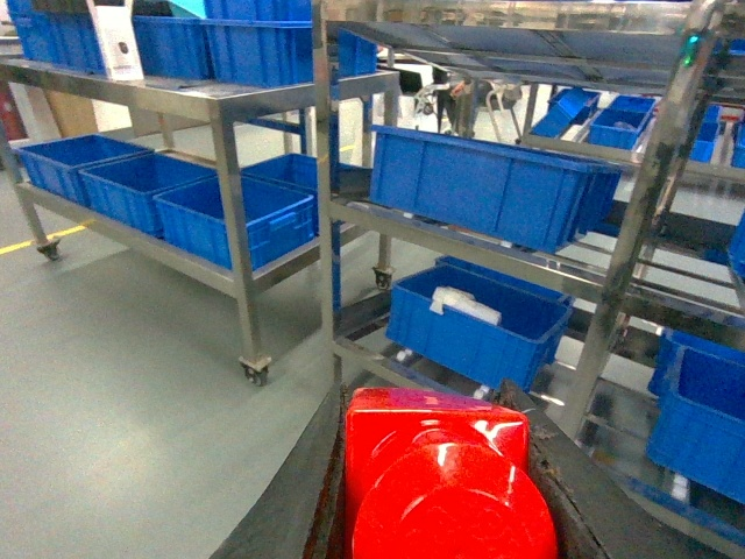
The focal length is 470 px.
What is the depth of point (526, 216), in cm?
90.6
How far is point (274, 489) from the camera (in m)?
0.071
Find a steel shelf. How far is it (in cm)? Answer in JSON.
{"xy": [652, 210], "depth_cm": 72.0}
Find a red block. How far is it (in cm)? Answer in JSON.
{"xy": [441, 478], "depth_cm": 6.8}
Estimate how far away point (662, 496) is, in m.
0.931
